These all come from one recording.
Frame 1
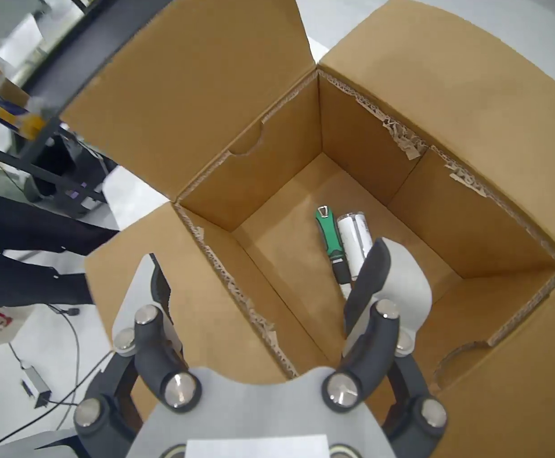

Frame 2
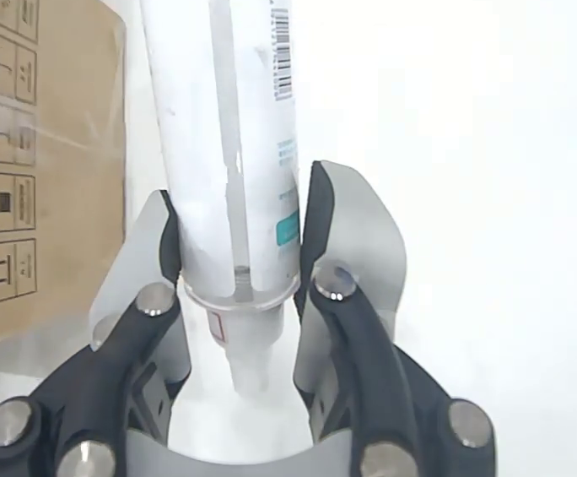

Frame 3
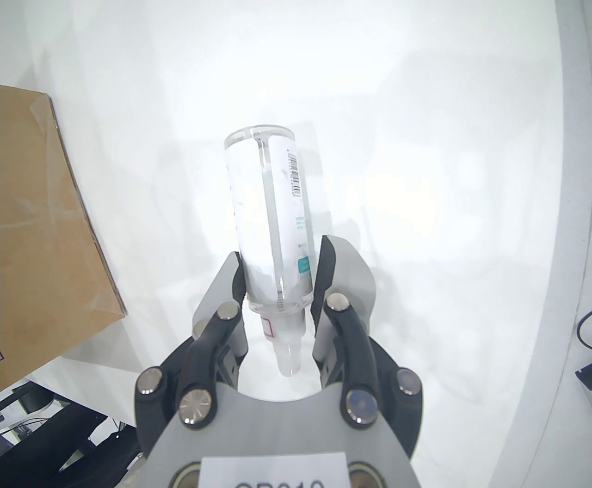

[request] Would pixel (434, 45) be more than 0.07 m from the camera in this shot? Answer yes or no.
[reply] Yes.
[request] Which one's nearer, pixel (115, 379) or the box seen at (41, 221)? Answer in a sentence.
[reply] Comparing pixel (115, 379) and the box seen at (41, 221), the smaller distance from the camera belongs to the box seen at (41, 221).
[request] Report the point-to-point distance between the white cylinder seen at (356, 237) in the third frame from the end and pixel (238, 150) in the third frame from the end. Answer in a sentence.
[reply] A straight line from the white cylinder seen at (356, 237) in the third frame from the end to pixel (238, 150) in the third frame from the end would be 0.197 m long.
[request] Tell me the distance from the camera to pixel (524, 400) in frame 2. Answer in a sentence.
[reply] Pixel (524, 400) in frame 2 has a depth from the camera of 0.303 m.
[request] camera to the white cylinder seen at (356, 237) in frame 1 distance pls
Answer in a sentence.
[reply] Measured from the camera, the white cylinder seen at (356, 237) in frame 1 is 0.306 m away.
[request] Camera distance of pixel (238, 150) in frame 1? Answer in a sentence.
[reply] Pixel (238, 150) in frame 1 appears at a camera distance of 0.268 m.
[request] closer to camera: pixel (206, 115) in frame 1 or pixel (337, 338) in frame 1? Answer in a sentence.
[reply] Measured from the camera, the closer of pixel (206, 115) in frame 1 and pixel (337, 338) in frame 1 is pixel (206, 115) in frame 1.
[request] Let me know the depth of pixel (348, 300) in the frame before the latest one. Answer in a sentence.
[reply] Pixel (348, 300) in the frame before the latest one is at a depth of 0.088 m.
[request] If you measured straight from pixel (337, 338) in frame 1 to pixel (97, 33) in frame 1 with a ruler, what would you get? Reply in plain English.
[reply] Straight-line distance, pixel (337, 338) in frame 1 to pixel (97, 33) in frame 1: 0.889 m.
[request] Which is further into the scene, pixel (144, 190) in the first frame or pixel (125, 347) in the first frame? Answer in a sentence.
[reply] Of the two, pixel (144, 190) in the first frame and pixel (125, 347) in the first frame, the farther is pixel (144, 190) in the first frame.
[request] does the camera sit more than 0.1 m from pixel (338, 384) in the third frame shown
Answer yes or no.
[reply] No.
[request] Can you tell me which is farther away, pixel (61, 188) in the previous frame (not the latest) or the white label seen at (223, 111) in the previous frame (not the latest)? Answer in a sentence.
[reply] Out of pixel (61, 188) in the previous frame (not the latest) and the white label seen at (223, 111) in the previous frame (not the latest), the one further from the camera is pixel (61, 188) in the previous frame (not the latest).
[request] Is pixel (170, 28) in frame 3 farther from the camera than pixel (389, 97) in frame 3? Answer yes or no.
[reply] Yes.
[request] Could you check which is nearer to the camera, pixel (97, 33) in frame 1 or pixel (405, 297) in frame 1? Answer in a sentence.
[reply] Of pixel (97, 33) in frame 1 and pixel (405, 297) in frame 1, the one in front from the camera's view is pixel (405, 297) in frame 1.
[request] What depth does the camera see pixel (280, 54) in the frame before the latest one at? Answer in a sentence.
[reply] The camera sees pixel (280, 54) in the frame before the latest one at a depth of 0.089 m.
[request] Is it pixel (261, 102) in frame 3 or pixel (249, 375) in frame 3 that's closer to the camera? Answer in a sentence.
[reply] Weighing pixel (261, 102) in frame 3 against pixel (249, 375) in frame 3 for camera distance, the nearer is pixel (261, 102) in frame 3.
